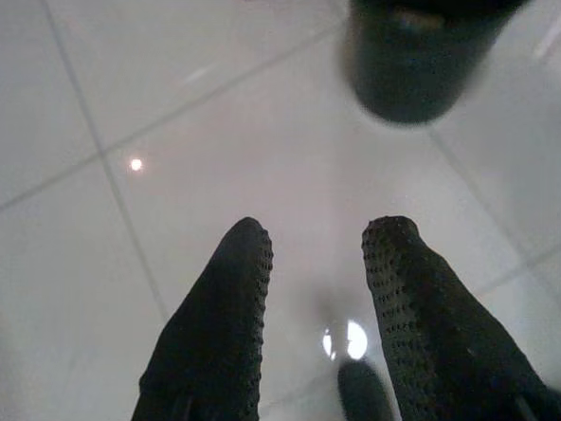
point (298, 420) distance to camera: 61.1 cm
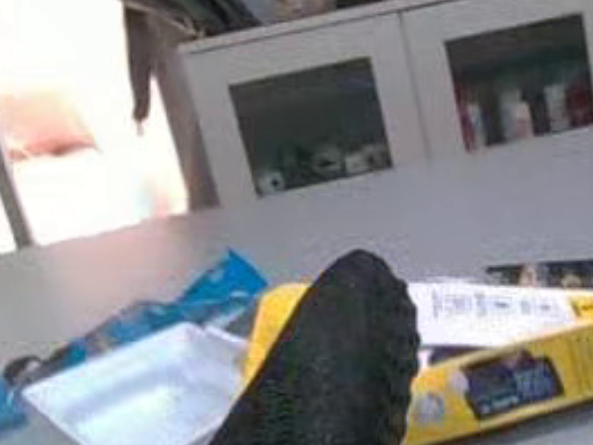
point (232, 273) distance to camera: 66.7 cm
